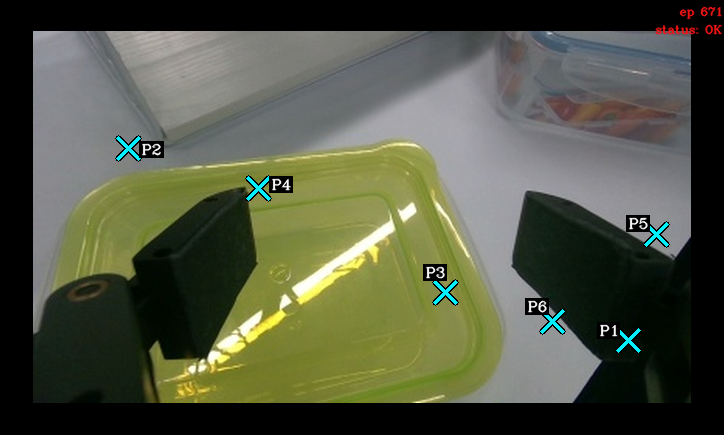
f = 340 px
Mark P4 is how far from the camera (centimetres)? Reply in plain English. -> 20.1 cm or so.
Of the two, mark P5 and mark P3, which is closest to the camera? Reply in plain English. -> That's mark P3.
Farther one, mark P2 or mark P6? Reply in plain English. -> Mark P2, I'd say.
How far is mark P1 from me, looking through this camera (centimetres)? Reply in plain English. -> I'd estimate 7.6 cm.
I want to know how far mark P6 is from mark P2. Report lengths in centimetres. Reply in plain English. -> 26.6 cm or so.
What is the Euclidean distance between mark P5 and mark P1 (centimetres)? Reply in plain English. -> That's roughly 19.2 cm.
